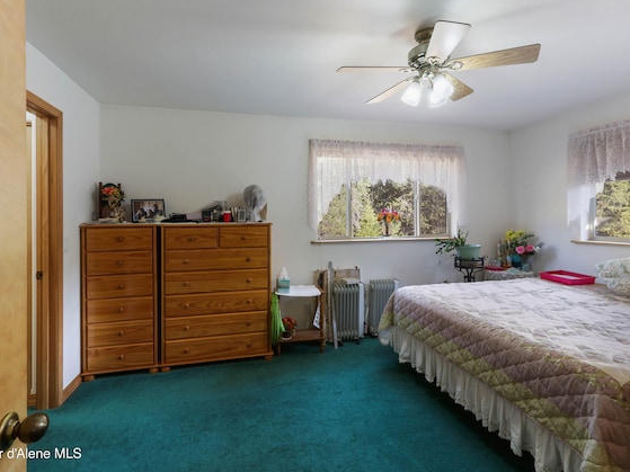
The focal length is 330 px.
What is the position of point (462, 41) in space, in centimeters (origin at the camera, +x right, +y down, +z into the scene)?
(93, -123, 207)

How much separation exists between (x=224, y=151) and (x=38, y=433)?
313 centimetres

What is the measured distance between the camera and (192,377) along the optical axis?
2.83 meters

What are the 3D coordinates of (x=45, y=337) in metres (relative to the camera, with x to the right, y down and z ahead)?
(-1.91, 0.72, 2.45)

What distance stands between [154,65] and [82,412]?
2.48 m

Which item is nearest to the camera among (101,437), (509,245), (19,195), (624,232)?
(19,195)

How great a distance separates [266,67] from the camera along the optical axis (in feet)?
7.98

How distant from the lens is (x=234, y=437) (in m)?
2.04

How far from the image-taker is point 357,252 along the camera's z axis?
379 centimetres

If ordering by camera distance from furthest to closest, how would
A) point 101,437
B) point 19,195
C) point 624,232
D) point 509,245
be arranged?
1. point 509,245
2. point 624,232
3. point 101,437
4. point 19,195

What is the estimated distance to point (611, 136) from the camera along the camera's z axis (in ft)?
9.82

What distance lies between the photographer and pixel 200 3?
1.74 metres

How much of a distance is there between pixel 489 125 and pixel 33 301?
4702 mm

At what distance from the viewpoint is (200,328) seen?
3003mm

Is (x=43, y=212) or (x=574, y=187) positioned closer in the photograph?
(x=43, y=212)

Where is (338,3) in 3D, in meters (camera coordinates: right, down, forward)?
(0.12, -1.20, 1.72)

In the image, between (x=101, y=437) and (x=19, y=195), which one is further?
(x=101, y=437)

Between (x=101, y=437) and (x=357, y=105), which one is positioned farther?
(x=357, y=105)

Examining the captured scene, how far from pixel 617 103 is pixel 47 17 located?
436 cm

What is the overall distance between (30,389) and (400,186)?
3834 millimetres

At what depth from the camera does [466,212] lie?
13.3ft

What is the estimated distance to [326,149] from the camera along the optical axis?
3.65 m

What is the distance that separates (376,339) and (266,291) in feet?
4.54
